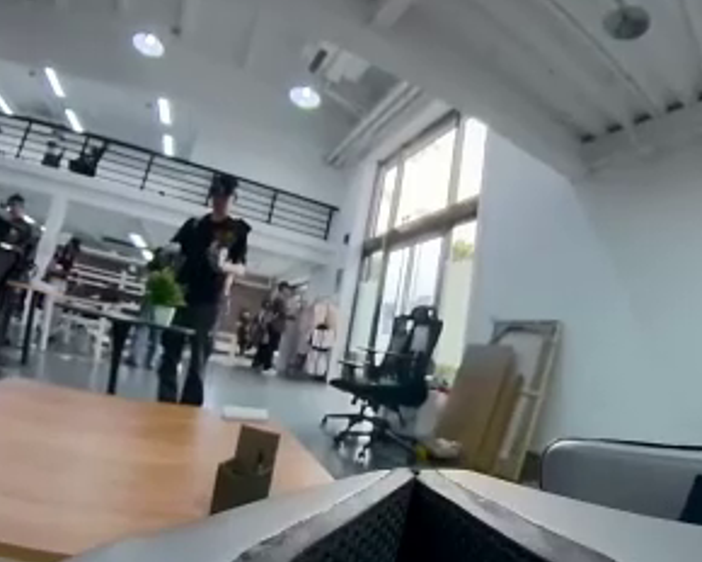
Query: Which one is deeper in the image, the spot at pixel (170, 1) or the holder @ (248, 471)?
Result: The spot at pixel (170, 1).
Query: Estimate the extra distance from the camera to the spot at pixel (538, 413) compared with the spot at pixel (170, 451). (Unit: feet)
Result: About 5.0 feet.
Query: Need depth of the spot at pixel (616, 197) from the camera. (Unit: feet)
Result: About 7.1 feet.
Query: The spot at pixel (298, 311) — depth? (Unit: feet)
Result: About 20.4 feet.
